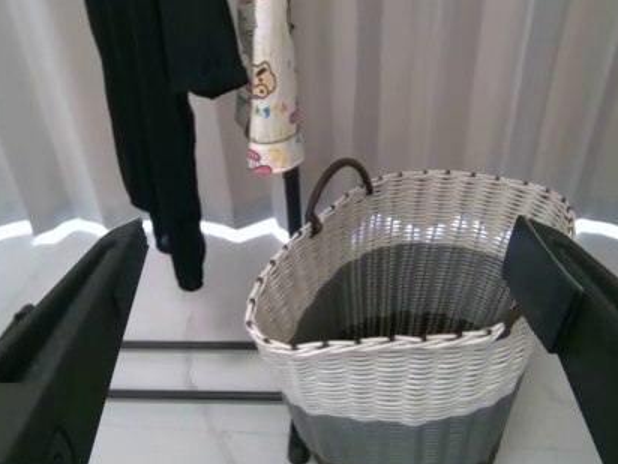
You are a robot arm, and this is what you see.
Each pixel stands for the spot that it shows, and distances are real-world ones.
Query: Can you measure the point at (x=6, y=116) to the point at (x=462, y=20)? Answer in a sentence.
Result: A string stretched from the point at (x=6, y=116) to the point at (x=462, y=20) would measure 127.0 centimetres.
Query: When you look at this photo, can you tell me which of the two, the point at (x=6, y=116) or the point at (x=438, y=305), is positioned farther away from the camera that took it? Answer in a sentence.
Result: When the point at (x=6, y=116) and the point at (x=438, y=305) are compared by camera distance, the farther is the point at (x=6, y=116).
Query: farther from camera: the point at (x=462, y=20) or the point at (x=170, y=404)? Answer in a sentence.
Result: Comparing the point at (x=462, y=20) with the point at (x=170, y=404), the object at greater depth is the point at (x=462, y=20).
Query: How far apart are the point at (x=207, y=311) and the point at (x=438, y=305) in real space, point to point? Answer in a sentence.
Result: The vector from the point at (x=207, y=311) to the point at (x=438, y=305) has a length of 58.9 centimetres.
